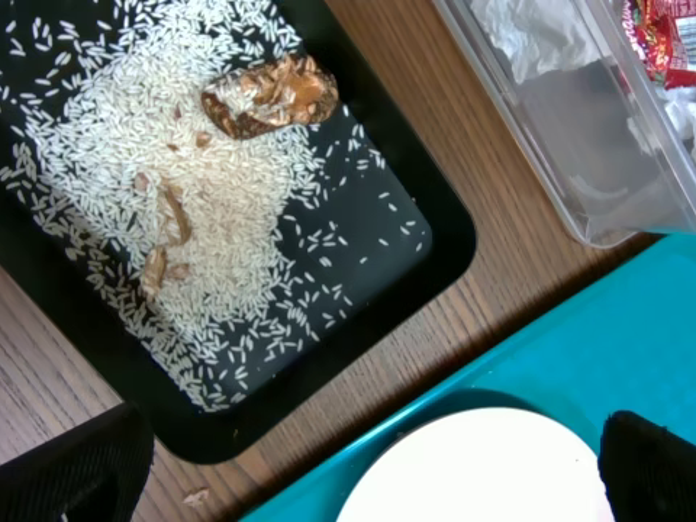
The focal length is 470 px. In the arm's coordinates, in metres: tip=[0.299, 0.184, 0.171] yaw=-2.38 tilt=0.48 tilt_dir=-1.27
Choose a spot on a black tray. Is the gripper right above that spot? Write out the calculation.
Black tray: at (208, 437)
Spot straight below the gripper: (306, 312)
Offset right in the picture ≈ -0.052 m
Offset up in the picture ≈ -0.061 m
Picture right, in the arm's axes = (cos(yaw), sin(yaw)) = (cos(-2.38), sin(-2.38)) = (-0.724, -0.690)
Picture up, in the arm's axes = (-sin(yaw), cos(yaw)) = (0.690, -0.724)
Move = offset right × picture right + offset up × picture up = -0.052 × (-0.724, -0.690) + (-0.061) × (0.690, -0.724) = (-0.004, 0.080) m
Goal = tip + move = (0.299, 0.184) + (-0.004, 0.080) = (0.295, 0.264) m
Length of the move = √((-0.004)² + 0.080²) = 0.080 m
Lined up (within 0.02 m)? 0.080 ≥ 0.02, so no
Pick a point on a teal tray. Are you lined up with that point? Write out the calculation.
Teal tray: at (656, 347)
Spot straight below the gripper: (306, 312)
Offset right in the picture ≈ 0.235 m
Offset up in the picture ≈ -0.028 m
Picture right, in the arm's axes = (cos(yaw), sin(yaw)) = (cos(-2.38), sin(-2.38)) = (-0.724, -0.690)
Picture up, in the arm's axes = (-sin(yaw), cos(yaw)) = (0.690, -0.724)
Move = offset right × picture right + offset up × picture up = 0.235 × (-0.724, -0.690) + (-0.028) × (0.690, -0.724) = (-0.189, -0.142) m
Goal = tip + move = (0.299, 0.184) + (-0.189, -0.142) = (0.110, 0.042) m
Length of the move = √((-0.189)² + (-0.142)²) = 0.236 m
Lined up (within 0.02 m)? 0.236 ≥ 0.02, so no
